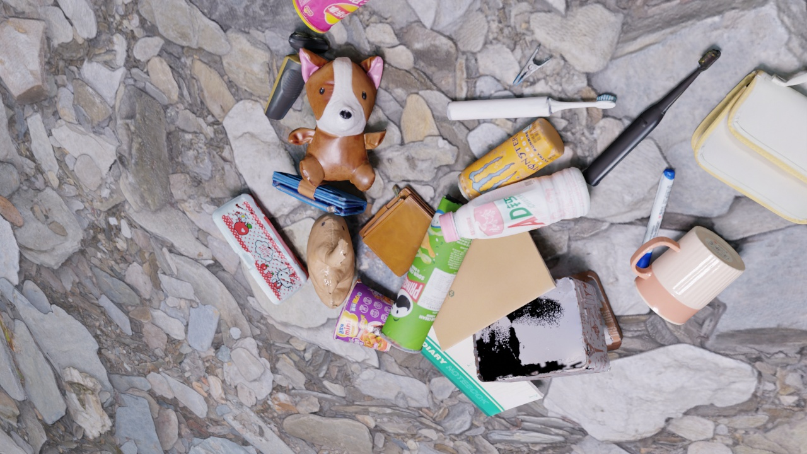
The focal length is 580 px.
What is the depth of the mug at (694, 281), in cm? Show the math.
Edges: (646, 303), (721, 237)
True size across the line of sight: about 12.9 cm
Apparent size = sqrt((721 - 646)^2 + (303 - 237)^2) = 100 px
Distance = focal length * true size / apparent size = 580 * 12.9 / 100 = 74.8 cm
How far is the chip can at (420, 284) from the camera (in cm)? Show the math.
Edges: (460, 203), (394, 345)
True size across the line of sight: about 23.5 cm
Apparent size = sqrt((460 - 394)^2 + (345 - 203)^2) = 157 px
Distance = focal length * true size / apparent size = 580 * 23.5 / 157 = 86.8 cm
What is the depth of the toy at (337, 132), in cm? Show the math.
Edges: (323, 57), (310, 197)
True size across the line of sight: about 20.4 cm
Apparent size = sqrt((323 - 310)^2 + (197 - 57)^2) = 141 px
Distance = focal length * true size / apparent size = 580 * 20.4 / 141 = 83.9 cm
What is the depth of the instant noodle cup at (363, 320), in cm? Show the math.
Edges: (360, 280), (343, 341)
True size across the line of sight: about 10.9 cm
Apparent size = sqrt((360 - 343)^2 + (341 - 280)^2) = 63 px
Distance = focal length * true size / apparent size = 580 * 10.9 / 63 = 100.3 cm
